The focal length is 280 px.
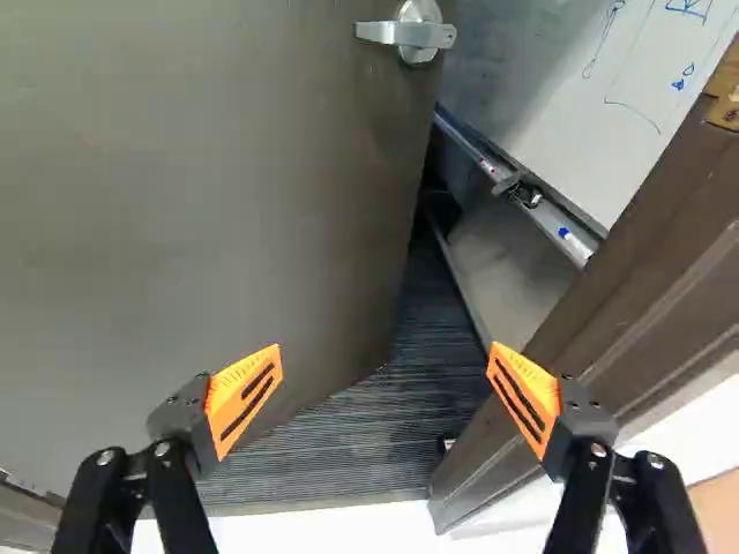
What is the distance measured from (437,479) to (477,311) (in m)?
0.81

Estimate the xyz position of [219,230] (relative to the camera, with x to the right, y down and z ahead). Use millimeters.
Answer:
(-250, -91, 432)

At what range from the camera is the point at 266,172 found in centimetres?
42.1

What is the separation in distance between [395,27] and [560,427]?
0.46 m

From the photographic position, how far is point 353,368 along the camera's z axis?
98.0 cm

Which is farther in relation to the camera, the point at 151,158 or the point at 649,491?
the point at 151,158

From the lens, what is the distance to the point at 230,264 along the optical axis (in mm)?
477

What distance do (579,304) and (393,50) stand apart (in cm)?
44.8

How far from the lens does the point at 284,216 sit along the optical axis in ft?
1.58

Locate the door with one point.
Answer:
[209, 209]

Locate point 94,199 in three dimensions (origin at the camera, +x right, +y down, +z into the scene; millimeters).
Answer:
(-351, -109, 331)

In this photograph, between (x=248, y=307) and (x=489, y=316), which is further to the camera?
(x=489, y=316)

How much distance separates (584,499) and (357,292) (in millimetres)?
656

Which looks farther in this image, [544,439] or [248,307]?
[248,307]

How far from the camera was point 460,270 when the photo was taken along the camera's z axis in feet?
5.19

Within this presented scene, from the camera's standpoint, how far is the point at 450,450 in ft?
2.20

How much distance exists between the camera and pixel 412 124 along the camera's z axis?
51.9 cm

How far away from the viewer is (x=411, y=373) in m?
1.11
